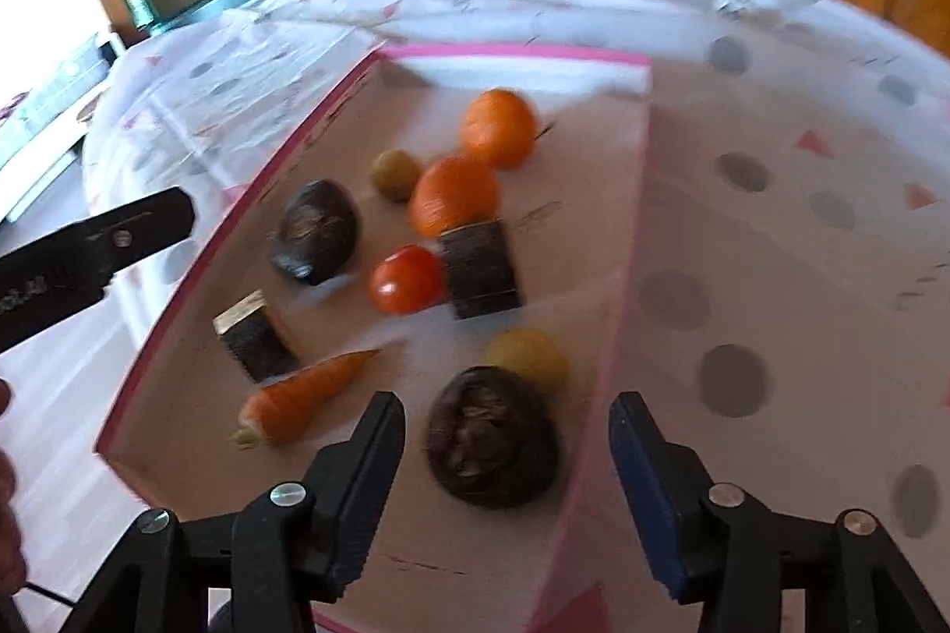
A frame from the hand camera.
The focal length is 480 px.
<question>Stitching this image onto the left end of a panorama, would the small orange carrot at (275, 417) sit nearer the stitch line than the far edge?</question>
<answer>no</answer>
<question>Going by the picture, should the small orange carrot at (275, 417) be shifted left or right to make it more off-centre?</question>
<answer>left</answer>
